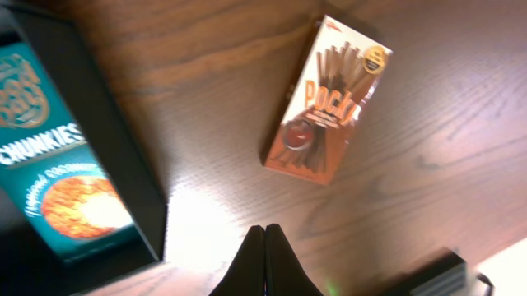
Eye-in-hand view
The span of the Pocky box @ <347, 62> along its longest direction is 145 mm.
